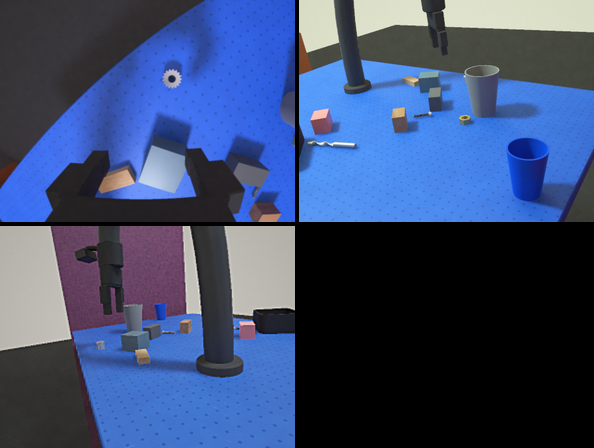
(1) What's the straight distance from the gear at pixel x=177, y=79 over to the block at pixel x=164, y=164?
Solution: About 11.7 cm
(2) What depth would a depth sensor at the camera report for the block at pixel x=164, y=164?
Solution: About 22.7 cm
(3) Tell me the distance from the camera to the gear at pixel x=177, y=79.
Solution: About 23.5 cm
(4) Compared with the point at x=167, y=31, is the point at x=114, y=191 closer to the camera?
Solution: No
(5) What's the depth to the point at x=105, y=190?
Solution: About 28.1 cm
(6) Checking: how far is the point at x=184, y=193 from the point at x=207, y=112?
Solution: About 15.0 cm
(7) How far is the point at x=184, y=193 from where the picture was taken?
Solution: About 28.5 cm
